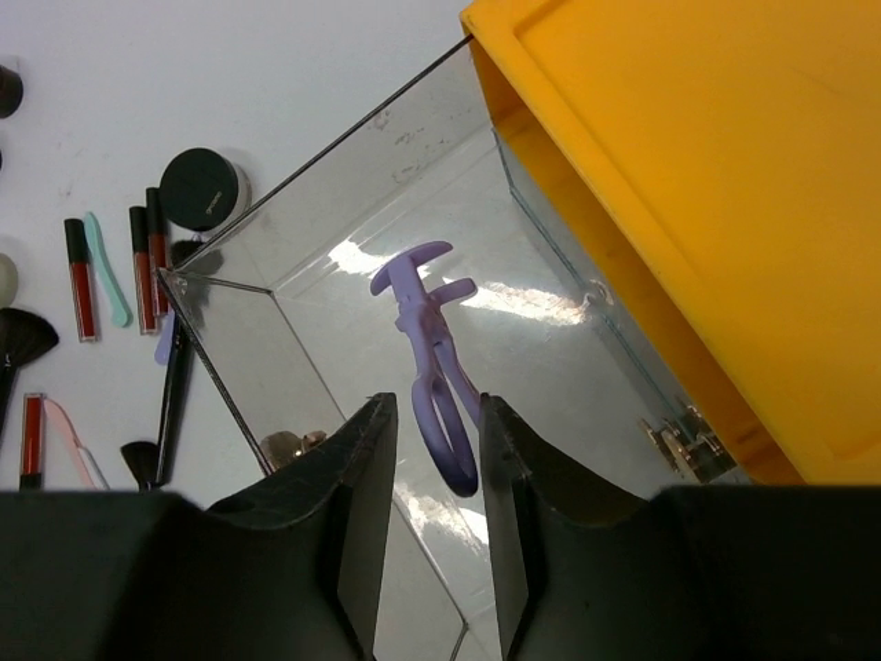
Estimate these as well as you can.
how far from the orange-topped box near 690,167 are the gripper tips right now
That's about 8.9 cm.
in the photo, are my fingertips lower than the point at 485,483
No.
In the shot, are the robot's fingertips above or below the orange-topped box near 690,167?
The robot's fingertips appear below the orange-topped box near 690,167 in the shot.
